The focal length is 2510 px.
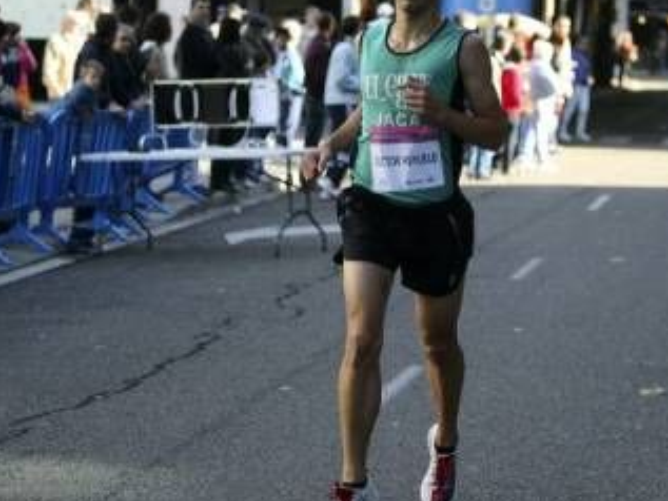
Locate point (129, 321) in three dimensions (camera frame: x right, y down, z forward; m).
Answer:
(-1.11, 0.38, 13.63)

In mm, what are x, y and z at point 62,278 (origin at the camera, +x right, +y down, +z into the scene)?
(-1742, 182, 16153)

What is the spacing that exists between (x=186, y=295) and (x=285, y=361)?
326 centimetres

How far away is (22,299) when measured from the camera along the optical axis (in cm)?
1478

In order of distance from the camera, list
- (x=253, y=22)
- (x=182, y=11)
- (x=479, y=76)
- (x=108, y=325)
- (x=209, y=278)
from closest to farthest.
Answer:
(x=479, y=76) < (x=108, y=325) < (x=209, y=278) < (x=253, y=22) < (x=182, y=11)

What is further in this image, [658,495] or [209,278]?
[209,278]

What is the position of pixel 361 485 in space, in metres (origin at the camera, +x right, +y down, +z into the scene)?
(0.08, 0.68, 7.31)

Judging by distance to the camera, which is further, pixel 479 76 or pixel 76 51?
pixel 76 51

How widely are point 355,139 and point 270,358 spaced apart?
4.19m

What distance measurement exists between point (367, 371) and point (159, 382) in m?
3.80

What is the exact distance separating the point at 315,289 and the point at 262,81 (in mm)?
7186

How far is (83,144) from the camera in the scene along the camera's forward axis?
731 inches

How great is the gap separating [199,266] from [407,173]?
982 cm

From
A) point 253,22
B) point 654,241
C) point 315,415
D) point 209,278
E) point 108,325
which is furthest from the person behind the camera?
point 253,22

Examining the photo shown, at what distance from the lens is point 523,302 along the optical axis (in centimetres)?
1456

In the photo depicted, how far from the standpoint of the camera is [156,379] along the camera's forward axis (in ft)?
36.6

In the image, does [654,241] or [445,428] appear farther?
[654,241]

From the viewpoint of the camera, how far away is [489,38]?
31786 mm

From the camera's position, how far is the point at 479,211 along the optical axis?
73.5 ft

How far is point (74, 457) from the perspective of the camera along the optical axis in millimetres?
8982

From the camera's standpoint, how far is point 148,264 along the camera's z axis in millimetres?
17298

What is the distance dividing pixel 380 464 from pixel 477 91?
1941mm

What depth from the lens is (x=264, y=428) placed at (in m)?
9.66
